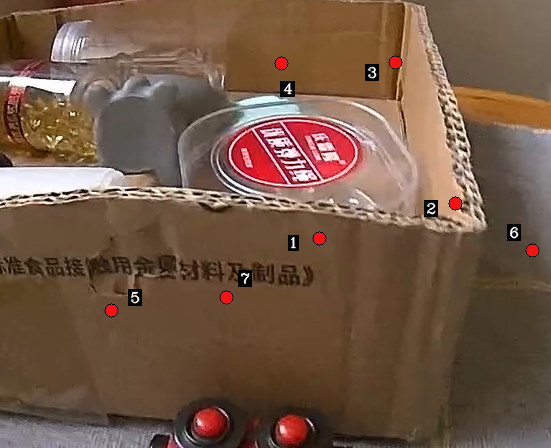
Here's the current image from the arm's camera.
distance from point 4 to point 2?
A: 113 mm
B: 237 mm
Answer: B
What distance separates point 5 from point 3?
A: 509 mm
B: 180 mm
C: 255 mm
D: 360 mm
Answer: C
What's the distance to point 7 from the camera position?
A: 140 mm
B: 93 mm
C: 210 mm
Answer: A
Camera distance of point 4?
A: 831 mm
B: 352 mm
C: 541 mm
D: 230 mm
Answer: B
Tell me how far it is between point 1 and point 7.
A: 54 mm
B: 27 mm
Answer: B
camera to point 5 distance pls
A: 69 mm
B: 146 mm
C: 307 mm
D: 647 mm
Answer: B
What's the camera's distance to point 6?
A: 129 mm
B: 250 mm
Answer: B
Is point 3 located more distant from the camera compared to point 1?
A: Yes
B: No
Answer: A
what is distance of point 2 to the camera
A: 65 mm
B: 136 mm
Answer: B
